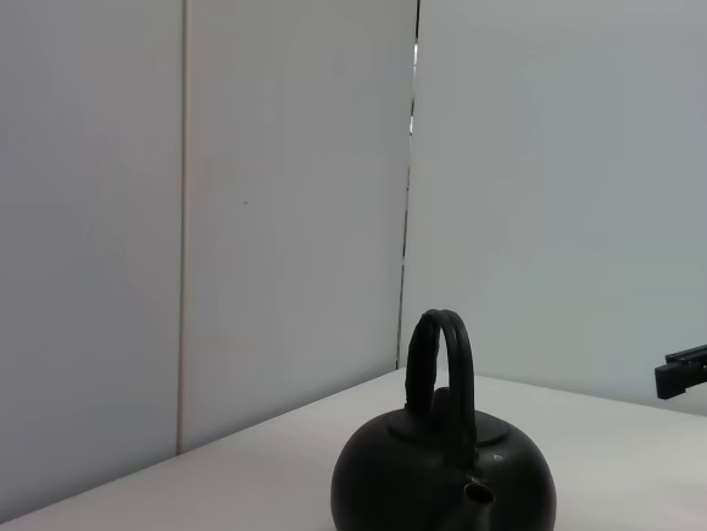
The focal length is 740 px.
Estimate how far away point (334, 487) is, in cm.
43.3
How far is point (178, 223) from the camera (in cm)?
58.6
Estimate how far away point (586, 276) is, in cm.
85.2
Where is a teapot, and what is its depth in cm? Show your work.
Pixel: (443, 491)
Edges: (336, 528), (509, 424)
Apparent size = sqrt((509 - 336)^2 + (528 - 424)^2) = 202 px
True size ≈ 11.4 cm
Depth = focal length * true size / apparent size = 740 * 11.4 / 202 = 41.8 cm
